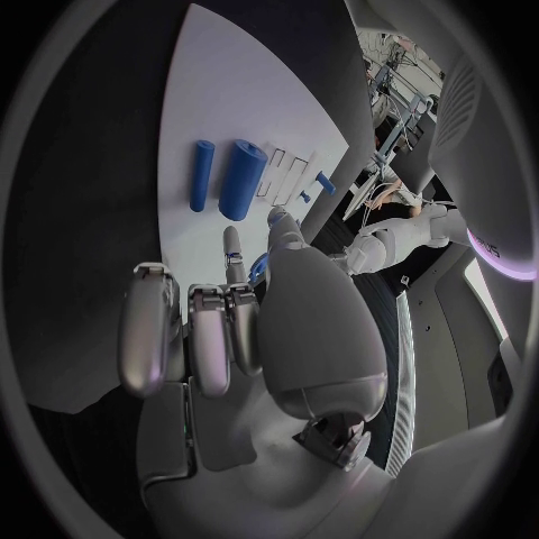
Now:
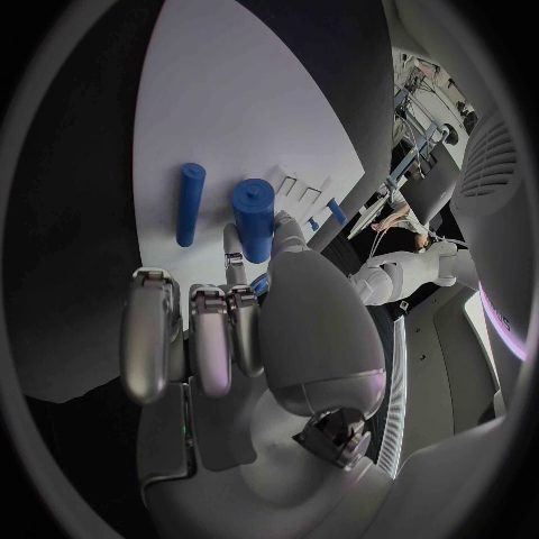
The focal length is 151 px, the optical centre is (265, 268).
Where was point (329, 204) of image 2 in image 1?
[318, 177]
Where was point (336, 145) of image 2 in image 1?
[317, 121]
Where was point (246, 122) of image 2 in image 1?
[243, 108]
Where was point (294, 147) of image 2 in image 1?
[281, 125]
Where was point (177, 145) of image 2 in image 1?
[194, 126]
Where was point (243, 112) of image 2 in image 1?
[240, 100]
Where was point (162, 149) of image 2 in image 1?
[182, 129]
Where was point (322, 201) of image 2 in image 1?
[311, 173]
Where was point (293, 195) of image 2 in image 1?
[284, 165]
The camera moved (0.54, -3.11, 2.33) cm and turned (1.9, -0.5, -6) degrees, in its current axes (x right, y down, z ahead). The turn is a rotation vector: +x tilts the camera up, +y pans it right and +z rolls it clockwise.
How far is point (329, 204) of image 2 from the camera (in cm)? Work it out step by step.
Match in image 1: (318, 177)
Lens distortion: too large to triangulate
Depth by eye ≈ 24.9 cm
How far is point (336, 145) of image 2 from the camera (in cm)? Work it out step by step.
Match in image 1: (317, 121)
Lens distortion: too large to triangulate
Depth by eye ≈ 14.6 cm
